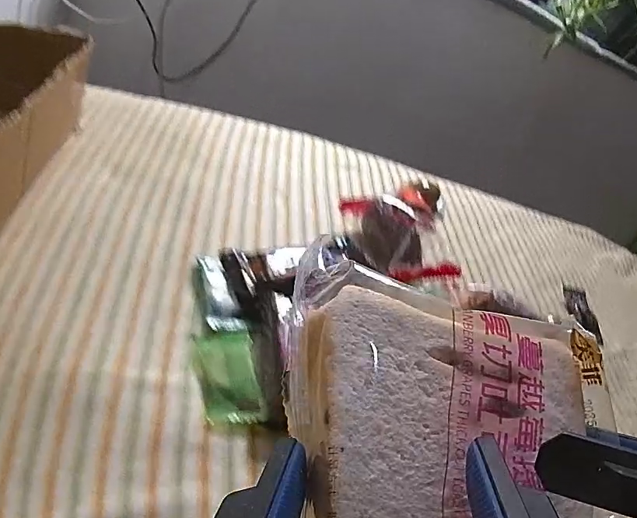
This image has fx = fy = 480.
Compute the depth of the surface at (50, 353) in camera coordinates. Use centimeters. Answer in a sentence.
In camera coordinates, the surface at (50, 353) has a depth of 17.3 cm.
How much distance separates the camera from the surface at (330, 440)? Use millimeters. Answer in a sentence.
Relative to the camera, the surface at (330, 440) sits at a depth of 112 mm.
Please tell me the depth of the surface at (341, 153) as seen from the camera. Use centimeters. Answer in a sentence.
The range from the camera to the surface at (341, 153) is 39.0 cm.
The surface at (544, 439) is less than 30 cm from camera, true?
Yes
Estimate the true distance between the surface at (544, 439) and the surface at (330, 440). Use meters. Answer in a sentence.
The estimated distance from the surface at (330, 440) to the surface at (544, 439) is 0.072 m.
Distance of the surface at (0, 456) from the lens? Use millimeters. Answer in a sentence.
Along the camera's viewing axis, the surface at (0, 456) is 133 mm out.
